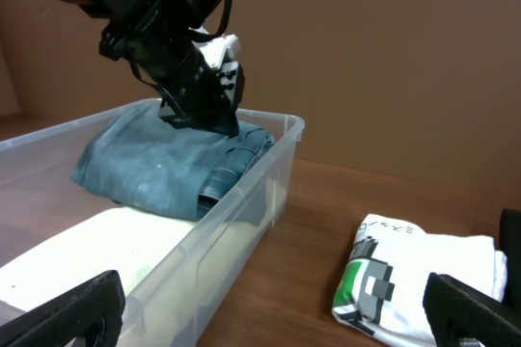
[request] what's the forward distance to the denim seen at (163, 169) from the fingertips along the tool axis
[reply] Along the tool axis, the denim seen at (163, 169) sits beyond the tool tip by 10.4 inches.
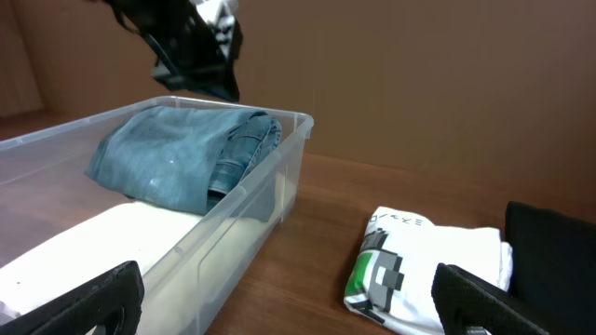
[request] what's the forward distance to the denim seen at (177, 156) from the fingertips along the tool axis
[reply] Along the tool axis, the denim seen at (177, 156) sits beyond the tool tip by 10.7 inches.
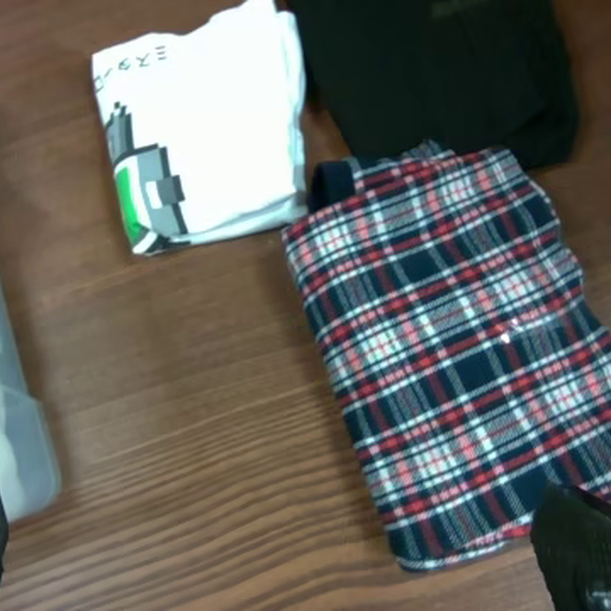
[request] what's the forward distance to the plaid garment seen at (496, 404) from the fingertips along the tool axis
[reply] Along the tool axis, the plaid garment seen at (496, 404) sits beyond the tool tip by 7.8 inches.
